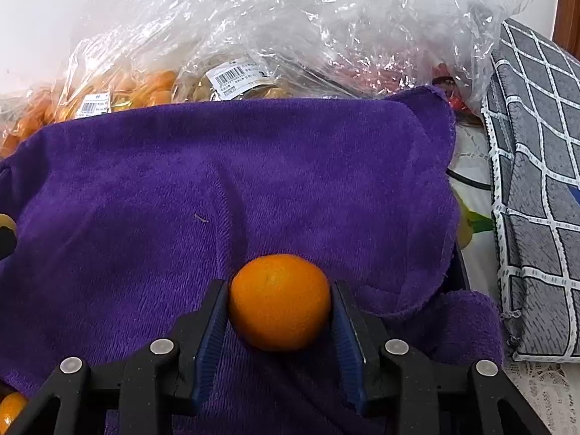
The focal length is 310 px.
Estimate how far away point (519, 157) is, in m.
0.143
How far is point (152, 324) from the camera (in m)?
0.134
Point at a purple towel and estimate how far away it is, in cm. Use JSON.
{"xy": [132, 208], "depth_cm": 18.9}
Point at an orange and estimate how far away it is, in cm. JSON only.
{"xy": [279, 299], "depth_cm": 10.0}
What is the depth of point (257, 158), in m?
0.209
